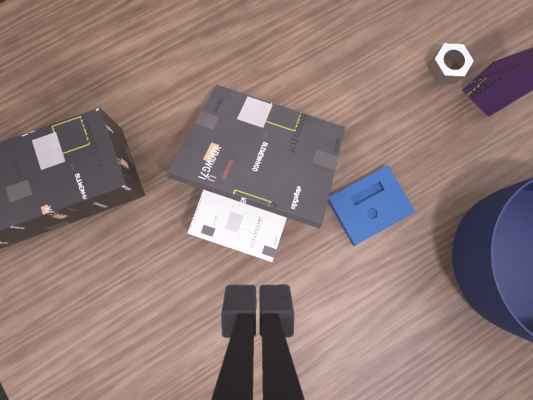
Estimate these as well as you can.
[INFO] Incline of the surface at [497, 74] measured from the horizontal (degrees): 74
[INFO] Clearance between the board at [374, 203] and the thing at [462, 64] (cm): 12.0
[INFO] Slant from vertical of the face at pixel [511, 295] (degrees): 90
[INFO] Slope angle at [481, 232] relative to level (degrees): 89
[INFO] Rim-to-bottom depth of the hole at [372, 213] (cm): 0.4
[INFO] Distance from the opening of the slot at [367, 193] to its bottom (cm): 0.6
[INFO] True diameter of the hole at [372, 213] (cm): 1.2
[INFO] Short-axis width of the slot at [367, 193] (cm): 1.1
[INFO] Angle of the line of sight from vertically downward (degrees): 8
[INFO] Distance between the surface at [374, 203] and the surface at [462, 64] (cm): 19.2
